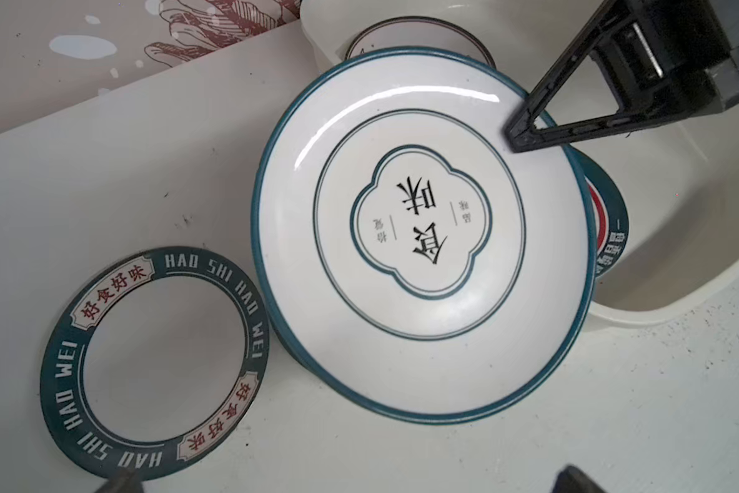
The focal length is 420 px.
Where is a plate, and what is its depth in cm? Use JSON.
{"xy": [425, 236], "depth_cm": 22.1}
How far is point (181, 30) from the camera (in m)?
0.529
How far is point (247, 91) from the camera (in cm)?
51.9
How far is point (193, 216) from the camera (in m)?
0.431
